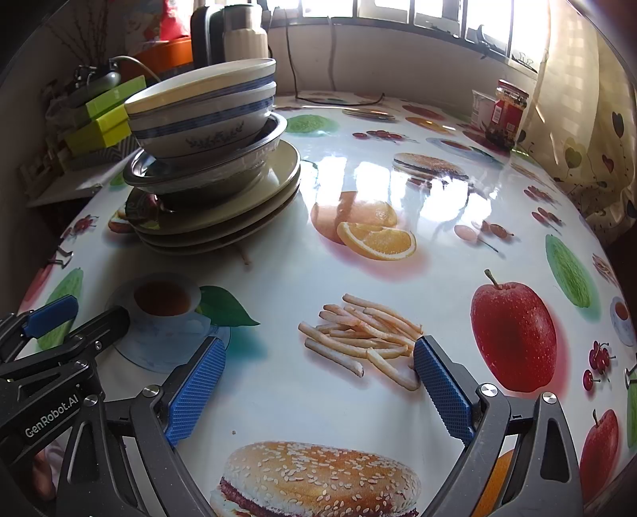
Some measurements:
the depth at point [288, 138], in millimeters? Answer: Approximately 274 mm.
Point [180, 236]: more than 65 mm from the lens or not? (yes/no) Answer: yes
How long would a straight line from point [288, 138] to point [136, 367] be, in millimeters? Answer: Straight line: 286 mm.
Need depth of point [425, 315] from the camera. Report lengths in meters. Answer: That's 0.127 m.
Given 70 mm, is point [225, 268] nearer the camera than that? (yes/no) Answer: no
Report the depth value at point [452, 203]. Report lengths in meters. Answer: 0.193 m from the camera.
